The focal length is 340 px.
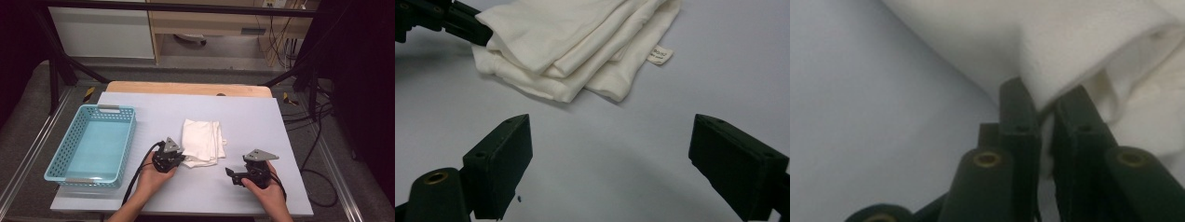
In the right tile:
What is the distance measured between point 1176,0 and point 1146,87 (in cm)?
2.9

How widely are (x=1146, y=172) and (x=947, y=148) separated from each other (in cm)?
6.7

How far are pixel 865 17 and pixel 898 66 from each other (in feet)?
0.096

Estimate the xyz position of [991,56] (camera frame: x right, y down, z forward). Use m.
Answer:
(0.001, -0.017, 0.101)

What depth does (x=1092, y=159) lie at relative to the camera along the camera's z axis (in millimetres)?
74

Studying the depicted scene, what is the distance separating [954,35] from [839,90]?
0.167 feet

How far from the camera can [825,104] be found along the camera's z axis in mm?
123

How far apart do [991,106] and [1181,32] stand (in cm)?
6.2

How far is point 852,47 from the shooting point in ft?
0.439

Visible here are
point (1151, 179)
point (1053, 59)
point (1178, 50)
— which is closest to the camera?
point (1151, 179)

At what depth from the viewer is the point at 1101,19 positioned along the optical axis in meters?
0.091

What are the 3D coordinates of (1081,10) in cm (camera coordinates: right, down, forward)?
(2.7, -2.9, 9.4)

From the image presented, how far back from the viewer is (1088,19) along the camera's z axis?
91mm

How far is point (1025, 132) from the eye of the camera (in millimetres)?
75

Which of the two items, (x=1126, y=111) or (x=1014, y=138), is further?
(x=1126, y=111)

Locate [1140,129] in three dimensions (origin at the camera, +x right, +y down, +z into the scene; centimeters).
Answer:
(4.6, 0.6, 10.0)

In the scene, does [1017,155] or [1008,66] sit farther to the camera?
[1008,66]

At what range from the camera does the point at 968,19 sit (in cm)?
10.2

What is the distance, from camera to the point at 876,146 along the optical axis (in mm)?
116

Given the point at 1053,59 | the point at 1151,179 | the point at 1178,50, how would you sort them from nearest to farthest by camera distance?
1. the point at 1151,179
2. the point at 1053,59
3. the point at 1178,50

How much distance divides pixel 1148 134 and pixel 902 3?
0.295ft

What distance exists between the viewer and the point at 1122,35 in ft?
0.291

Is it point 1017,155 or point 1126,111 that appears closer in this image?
point 1017,155
